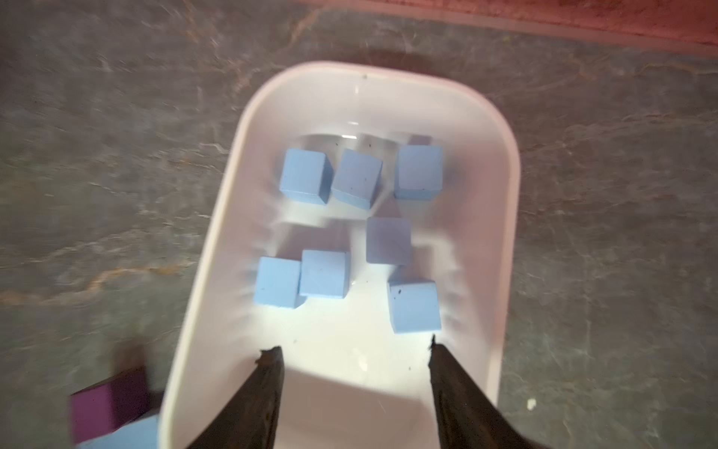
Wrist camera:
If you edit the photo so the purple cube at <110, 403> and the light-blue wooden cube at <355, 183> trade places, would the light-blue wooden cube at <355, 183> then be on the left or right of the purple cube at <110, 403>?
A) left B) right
A) left
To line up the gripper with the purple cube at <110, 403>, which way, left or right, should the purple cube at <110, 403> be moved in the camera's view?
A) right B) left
A) right
